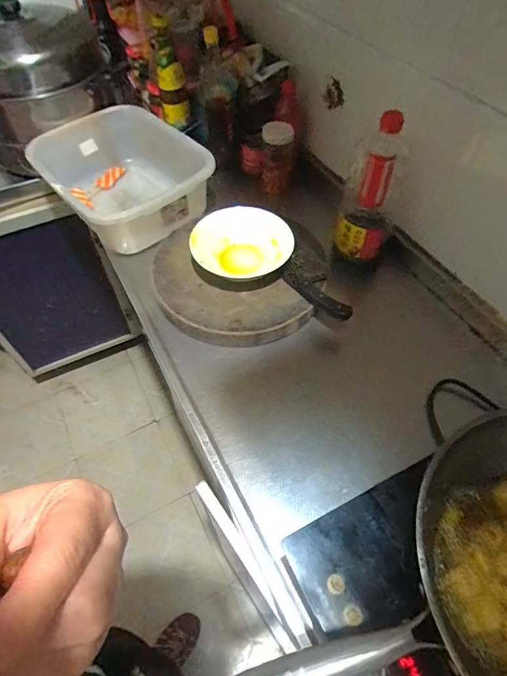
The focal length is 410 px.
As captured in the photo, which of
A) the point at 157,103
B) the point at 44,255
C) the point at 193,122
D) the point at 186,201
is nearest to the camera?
the point at 186,201

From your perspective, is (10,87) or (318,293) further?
(10,87)

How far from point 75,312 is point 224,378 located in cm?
83.6

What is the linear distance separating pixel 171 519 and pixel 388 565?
3.094 feet

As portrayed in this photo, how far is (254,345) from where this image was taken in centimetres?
72.3

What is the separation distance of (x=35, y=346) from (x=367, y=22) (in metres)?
1.476

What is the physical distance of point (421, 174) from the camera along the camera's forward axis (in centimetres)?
71.6

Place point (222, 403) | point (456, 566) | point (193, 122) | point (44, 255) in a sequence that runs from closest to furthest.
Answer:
point (456, 566)
point (222, 403)
point (193, 122)
point (44, 255)

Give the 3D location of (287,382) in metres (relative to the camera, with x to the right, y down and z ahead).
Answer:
(0.057, 0.075, 0.688)

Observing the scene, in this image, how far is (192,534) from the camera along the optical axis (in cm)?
122.2

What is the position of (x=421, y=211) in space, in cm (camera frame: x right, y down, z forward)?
(30.5, -22.9, 74.9)

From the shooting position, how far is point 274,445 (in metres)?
0.625

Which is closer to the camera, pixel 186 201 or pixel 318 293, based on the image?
pixel 318 293

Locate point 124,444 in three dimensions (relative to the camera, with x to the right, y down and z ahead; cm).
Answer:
(-43.9, 36.3, 140.8)

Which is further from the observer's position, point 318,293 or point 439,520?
point 318,293

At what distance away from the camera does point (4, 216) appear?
104.3 centimetres

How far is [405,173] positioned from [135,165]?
0.652 meters

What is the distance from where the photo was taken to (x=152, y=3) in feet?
3.535

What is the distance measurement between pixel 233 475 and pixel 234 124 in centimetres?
79.2

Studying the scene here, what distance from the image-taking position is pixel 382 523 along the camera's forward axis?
1.570 ft

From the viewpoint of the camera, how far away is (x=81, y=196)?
96.0 centimetres

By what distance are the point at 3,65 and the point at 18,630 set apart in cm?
104.1

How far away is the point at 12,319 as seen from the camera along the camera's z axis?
1246mm
